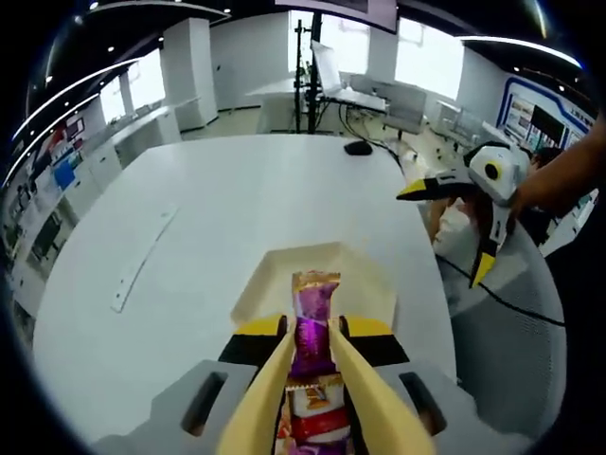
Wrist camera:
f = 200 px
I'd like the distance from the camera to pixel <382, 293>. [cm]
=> 26.3 cm
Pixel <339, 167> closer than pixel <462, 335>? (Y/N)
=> N
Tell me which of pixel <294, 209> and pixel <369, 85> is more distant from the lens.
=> pixel <369, 85>
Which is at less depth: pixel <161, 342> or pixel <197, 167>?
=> pixel <161, 342>
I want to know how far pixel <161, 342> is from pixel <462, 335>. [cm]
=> 47.6 cm
